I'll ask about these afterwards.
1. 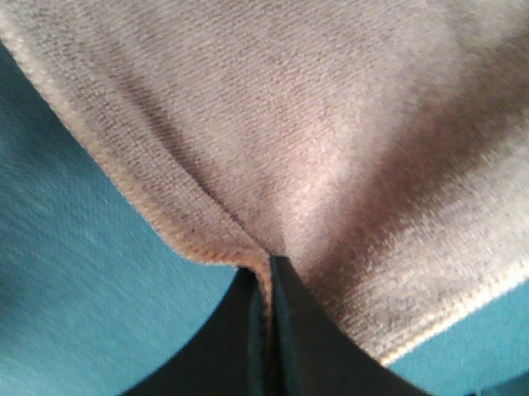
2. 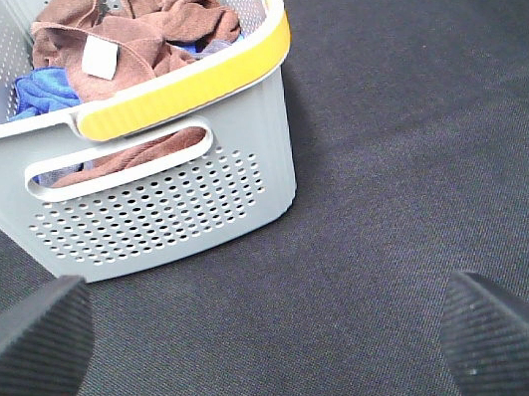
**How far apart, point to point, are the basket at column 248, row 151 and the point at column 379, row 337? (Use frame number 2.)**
16.7 centimetres.

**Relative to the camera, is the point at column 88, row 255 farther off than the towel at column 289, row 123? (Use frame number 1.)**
Yes.

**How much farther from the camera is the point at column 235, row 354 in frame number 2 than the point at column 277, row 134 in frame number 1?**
24.1 centimetres.

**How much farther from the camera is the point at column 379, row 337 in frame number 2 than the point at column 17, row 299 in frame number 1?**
19.0 centimetres.

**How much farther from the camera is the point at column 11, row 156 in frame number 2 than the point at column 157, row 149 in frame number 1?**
16.6 centimetres.

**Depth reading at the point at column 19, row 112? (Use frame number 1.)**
13.6 centimetres.

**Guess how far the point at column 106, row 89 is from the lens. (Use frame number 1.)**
12.6 centimetres.

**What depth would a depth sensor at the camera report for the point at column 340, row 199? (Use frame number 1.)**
14.7 centimetres.

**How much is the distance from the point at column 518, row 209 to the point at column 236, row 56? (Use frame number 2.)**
27.4 centimetres.

